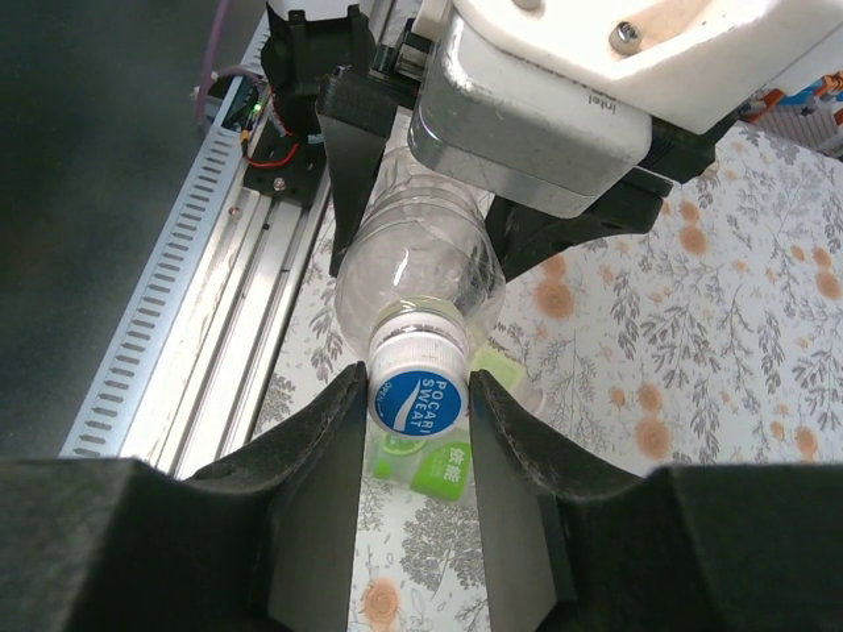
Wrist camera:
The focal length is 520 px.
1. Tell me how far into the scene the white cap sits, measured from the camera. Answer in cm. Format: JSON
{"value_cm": 14.6}
